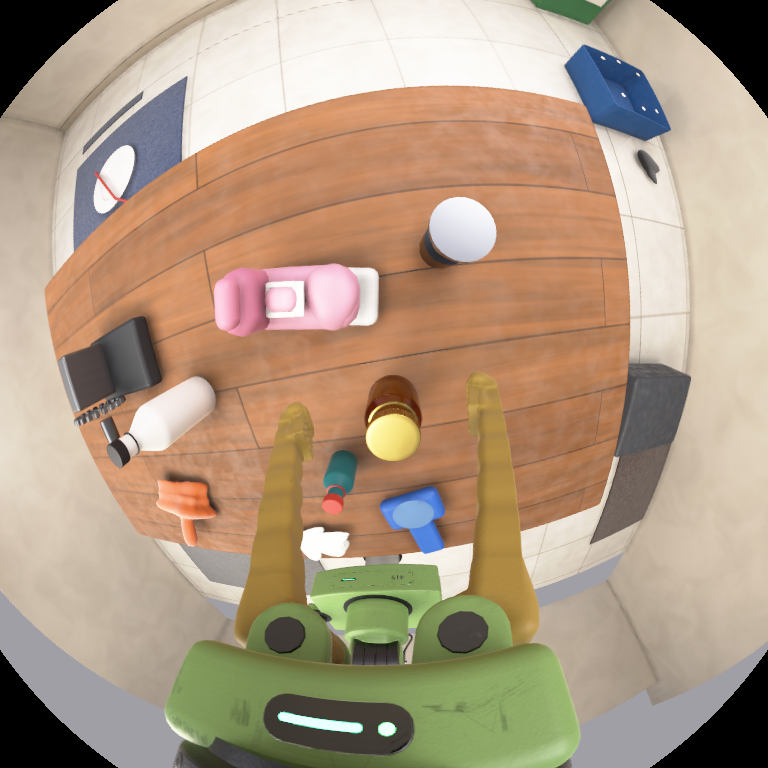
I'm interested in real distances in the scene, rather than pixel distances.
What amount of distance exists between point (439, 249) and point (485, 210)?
0.07 m

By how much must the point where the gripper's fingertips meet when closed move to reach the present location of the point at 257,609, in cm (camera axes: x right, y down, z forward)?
(-3.2, 3.9, -12.7)

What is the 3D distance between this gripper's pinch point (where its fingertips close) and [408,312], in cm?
31.2

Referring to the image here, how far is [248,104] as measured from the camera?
834 millimetres

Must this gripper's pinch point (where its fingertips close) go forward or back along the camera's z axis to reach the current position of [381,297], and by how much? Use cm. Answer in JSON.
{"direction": "forward", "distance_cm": 27.4}

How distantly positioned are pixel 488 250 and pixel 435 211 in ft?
0.23

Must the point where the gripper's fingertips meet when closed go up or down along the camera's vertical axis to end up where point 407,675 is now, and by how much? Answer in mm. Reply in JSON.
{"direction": "down", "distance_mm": 24}

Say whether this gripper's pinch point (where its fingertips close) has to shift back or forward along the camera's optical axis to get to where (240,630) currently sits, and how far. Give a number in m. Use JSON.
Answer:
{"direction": "back", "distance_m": 0.133}

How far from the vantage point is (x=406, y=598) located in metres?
0.62

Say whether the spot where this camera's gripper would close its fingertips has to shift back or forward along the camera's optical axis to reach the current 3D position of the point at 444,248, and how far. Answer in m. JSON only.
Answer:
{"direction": "forward", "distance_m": 0.100}

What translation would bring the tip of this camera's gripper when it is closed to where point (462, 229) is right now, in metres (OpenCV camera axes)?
(0.083, -0.180, 0.092)

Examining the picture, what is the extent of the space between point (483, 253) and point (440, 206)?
70 mm

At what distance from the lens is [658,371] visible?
41.29 inches

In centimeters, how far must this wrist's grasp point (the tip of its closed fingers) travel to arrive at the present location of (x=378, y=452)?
21.1

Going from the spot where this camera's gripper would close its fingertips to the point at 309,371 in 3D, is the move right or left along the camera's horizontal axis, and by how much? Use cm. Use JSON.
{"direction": "left", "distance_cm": 13.5}

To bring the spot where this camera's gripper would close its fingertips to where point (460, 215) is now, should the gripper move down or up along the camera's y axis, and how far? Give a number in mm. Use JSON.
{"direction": "up", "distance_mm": 196}

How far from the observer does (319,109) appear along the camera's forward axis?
32.8cm

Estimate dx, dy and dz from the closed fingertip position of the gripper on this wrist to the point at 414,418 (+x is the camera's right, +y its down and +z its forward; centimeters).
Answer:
(3.8, 3.2, 19.1)

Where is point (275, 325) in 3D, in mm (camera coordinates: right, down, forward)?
(-157, -84, 380)

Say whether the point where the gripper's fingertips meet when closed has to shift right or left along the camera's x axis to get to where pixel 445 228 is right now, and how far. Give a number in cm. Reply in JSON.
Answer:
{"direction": "right", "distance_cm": 6.4}
